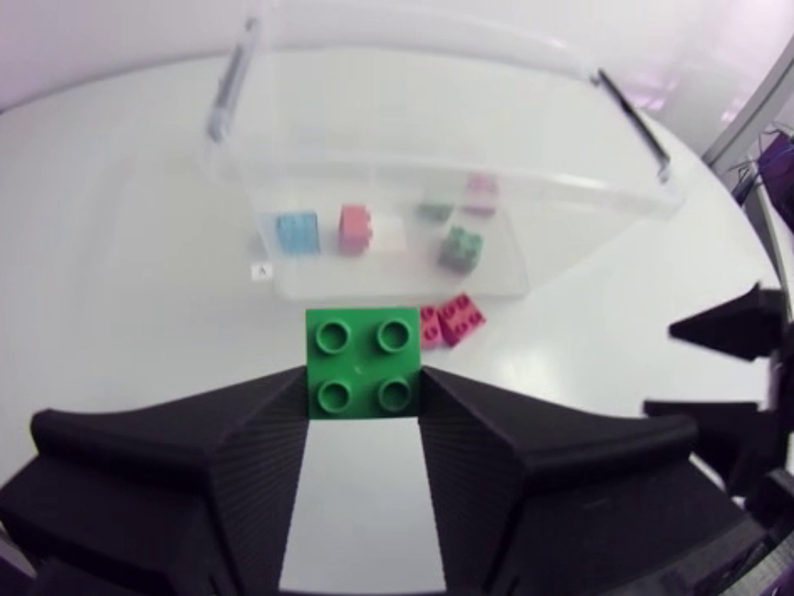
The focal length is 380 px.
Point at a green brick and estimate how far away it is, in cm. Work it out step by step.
Pixel: (363, 355)
Edges: (308, 364), (419, 362)
Apparent span = √((419 - 308)² + (364 - 362)²) = 111 px
True span ≈ 3.0 cm
Depth = focal length × true span / apparent span = 380 × 3.0 / 111 = 10.3 cm
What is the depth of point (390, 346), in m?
0.101
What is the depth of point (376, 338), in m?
0.100
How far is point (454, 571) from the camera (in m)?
0.062
